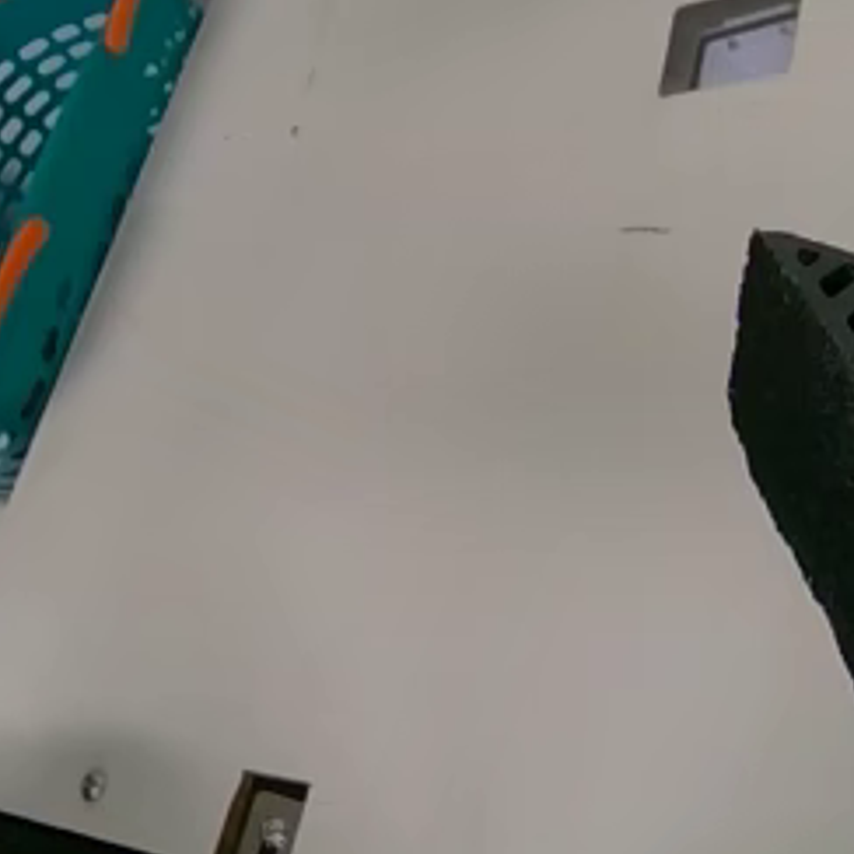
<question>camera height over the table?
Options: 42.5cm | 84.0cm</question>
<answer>42.5cm</answer>
